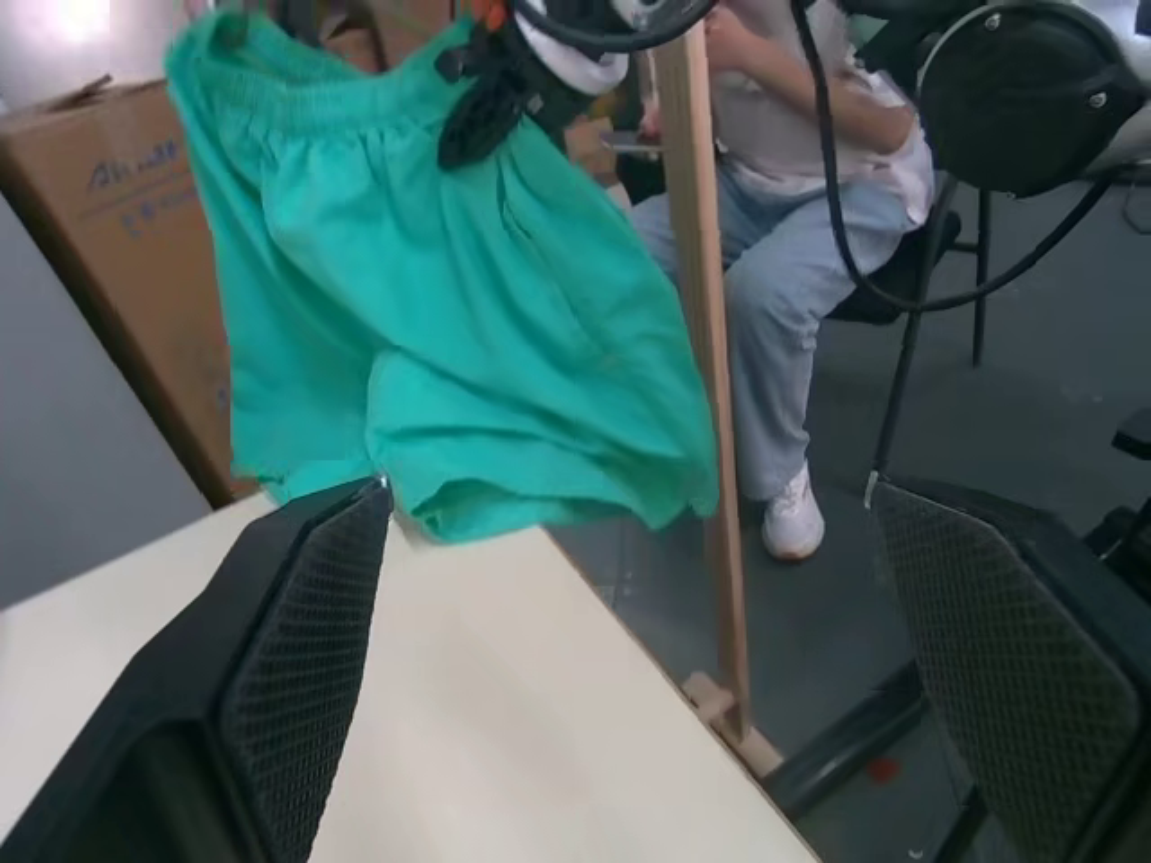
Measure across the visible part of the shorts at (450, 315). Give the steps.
Actual size ~ 25.1 cm
Endpoints: (407, 60), (488, 537)
Size in pixels = sqrt((488 - 407)**2 + (537 - 60)**2) = 484 px
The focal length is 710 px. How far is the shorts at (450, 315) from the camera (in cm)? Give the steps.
Distance = focal length * actual size / size in pixels = 710 * 25.1 / 484 = 36.8 cm
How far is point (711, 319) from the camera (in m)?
0.67
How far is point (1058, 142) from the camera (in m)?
0.23
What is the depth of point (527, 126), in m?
0.36
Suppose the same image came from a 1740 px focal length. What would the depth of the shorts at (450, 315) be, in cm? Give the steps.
Distance = focal length * actual size / size in pixels = 1740 * 25.1 / 484 = 90.2 cm
